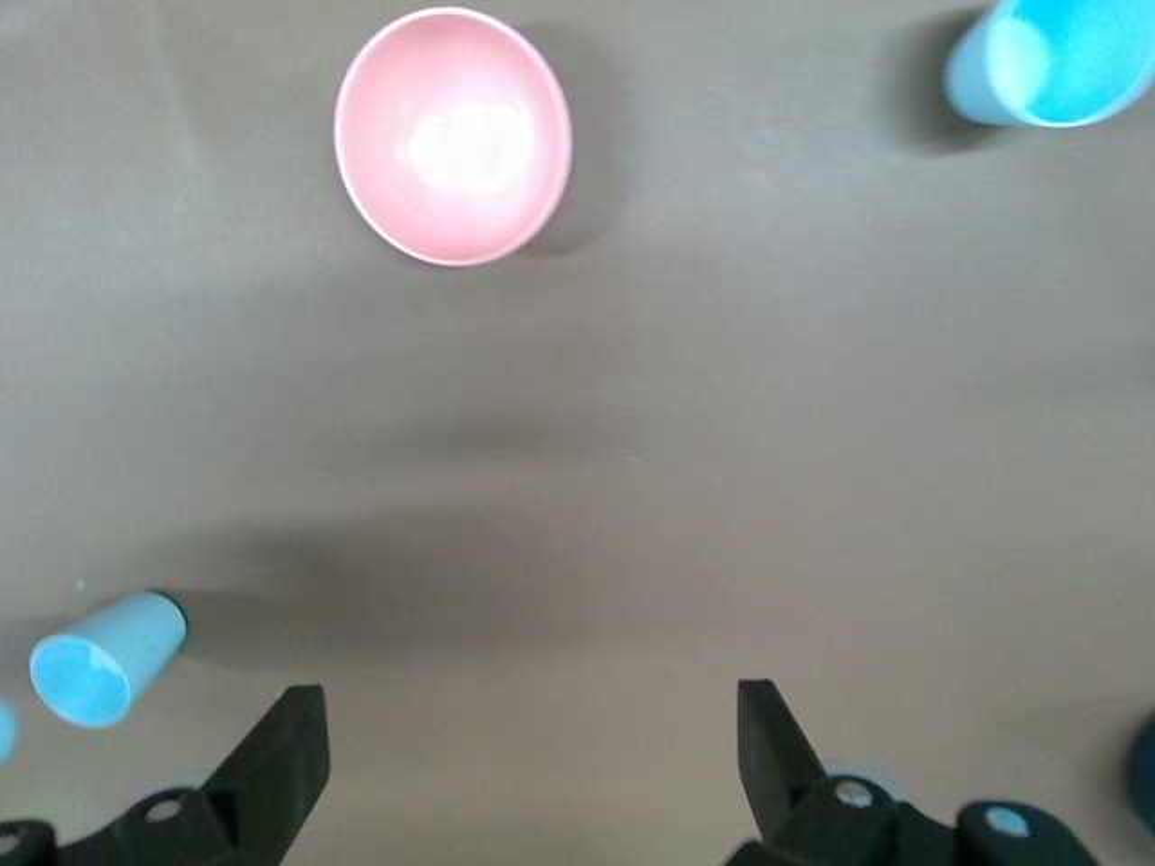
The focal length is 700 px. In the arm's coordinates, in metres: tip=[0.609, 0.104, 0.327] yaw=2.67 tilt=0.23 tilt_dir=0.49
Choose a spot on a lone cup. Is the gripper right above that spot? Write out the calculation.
Lone cup: pixel (1047, 58)
Spot straight below the gripper: (626, 377)
Error right in the picture ≈ 0.232 m
Error up in the picture ≈ 0.189 m
Picture right, in the arm's axes = (cos(yaw), sin(yaw)) = (cos(2.67), sin(2.67)) = (-0.891, 0.454)
Picture up, in the arm's axes = (-sin(yaw), cos(yaw)) = (-0.454, -0.891)
Move = error right · picture right + error up · picture up = 0.232 · (-0.891, 0.454) + 0.189 · (-0.454, -0.891) = (-0.293, -0.063) m
Goal = tip + move = (0.609, 0.104) + (-0.293, -0.063) = (0.316, 0.041) m
Distance to move = √((-0.293)² + (-0.063)²) = 0.300 m
Lined up (within 0.02 m)? 0.300 ≥ 0.02, so no
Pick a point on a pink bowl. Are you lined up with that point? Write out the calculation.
Pink bowl: pixel (452, 138)
Spot straight below the gripper: (626, 377)
Error right in the picture ≈ -0.108 m
Error up in the picture ≈ 0.153 m
Picture right, in the arm's axes = (cos(yaw), sin(yaw)) = (cos(2.67), sin(2.67)) = (-0.891, 0.454)
Picture up, in the arm's axes = (-sin(yaw), cos(yaw)) = (-0.454, -0.891)
Move = error right · picture right + error up · picture up = -0.108 · (-0.891, 0.454) + 0.153 · (-0.454, -0.891) = (0.027, -0.185) m
Goal = tip + move = (0.609, 0.104) + (0.027, -0.185) = (0.636, -0.081) m
Distance to move = √(0.027² + (-0.185)²) = 0.187 m
Lined up (within 0.02 m)? 0.187 ≥ 0.02, so no
